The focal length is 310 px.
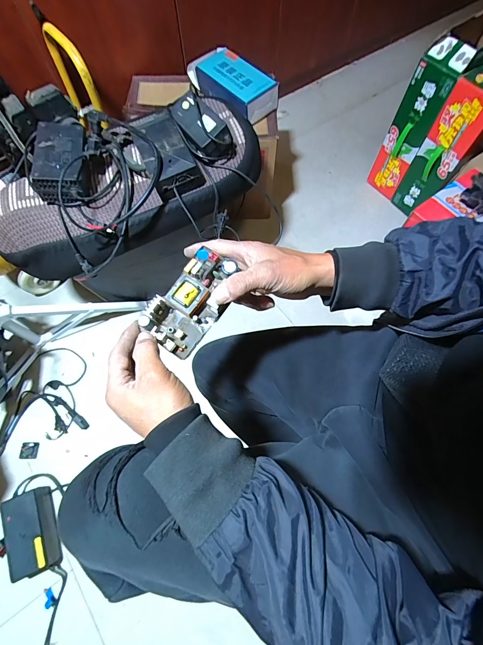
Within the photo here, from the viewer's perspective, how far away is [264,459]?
0.292 m

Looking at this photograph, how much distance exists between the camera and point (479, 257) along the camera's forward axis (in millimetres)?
317

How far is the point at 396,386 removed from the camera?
1.129 feet

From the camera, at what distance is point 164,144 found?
1.996 ft

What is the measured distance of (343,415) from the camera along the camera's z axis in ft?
1.180

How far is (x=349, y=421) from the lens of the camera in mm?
352

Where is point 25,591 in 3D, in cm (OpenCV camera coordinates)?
(-47.5, 59.0, 67.0)

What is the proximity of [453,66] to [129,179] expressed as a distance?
847 millimetres

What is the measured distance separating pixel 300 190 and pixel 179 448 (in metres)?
1.096

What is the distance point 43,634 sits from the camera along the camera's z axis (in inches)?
25.30

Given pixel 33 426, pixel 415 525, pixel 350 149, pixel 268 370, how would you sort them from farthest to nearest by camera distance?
pixel 350 149
pixel 33 426
pixel 268 370
pixel 415 525

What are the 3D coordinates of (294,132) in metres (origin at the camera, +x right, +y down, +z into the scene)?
(0.220, -0.790, 1.271)

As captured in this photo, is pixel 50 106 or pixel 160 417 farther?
pixel 50 106

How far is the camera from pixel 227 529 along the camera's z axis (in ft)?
0.789

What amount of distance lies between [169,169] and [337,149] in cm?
92.7

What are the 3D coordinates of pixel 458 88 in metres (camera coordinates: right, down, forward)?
(0.538, -0.582, 0.758)

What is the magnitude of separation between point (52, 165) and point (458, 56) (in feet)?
3.215

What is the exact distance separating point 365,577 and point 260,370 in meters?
0.329

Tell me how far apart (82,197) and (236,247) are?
1.396ft

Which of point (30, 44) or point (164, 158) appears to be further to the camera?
point (30, 44)

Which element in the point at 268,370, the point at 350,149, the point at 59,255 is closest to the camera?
the point at 268,370

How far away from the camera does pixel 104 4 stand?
29.83 inches

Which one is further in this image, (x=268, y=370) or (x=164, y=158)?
(x=164, y=158)
